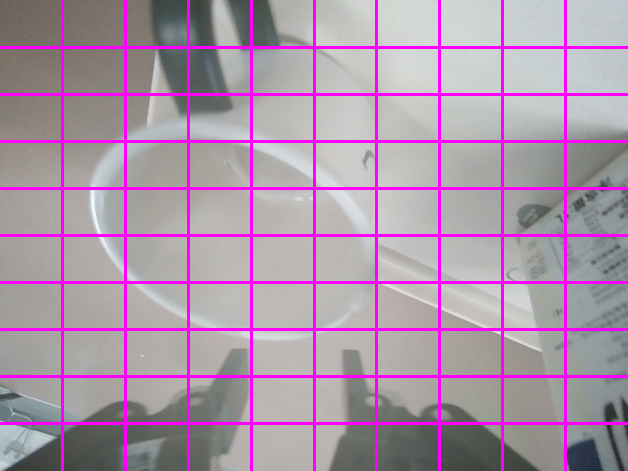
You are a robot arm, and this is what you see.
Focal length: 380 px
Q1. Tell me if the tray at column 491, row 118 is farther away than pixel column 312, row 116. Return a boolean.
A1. true

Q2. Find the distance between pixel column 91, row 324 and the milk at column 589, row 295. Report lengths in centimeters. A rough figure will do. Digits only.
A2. 39

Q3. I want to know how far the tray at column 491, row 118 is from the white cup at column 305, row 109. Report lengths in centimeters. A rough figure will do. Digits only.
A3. 10

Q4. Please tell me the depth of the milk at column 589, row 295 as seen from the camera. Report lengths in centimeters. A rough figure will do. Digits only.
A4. 16

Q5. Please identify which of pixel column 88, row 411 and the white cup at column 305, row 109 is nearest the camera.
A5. white cup at column 305, row 109

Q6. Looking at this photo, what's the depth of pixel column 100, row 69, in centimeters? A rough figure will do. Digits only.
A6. 18

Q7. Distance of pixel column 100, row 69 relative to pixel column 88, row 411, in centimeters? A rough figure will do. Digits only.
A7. 56

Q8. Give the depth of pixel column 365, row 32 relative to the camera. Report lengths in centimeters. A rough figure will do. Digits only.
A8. 15

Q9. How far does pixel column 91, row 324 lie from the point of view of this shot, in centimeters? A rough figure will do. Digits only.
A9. 36

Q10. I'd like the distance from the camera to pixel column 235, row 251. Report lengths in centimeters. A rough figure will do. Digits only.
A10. 17

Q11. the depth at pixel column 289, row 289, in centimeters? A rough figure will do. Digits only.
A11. 16

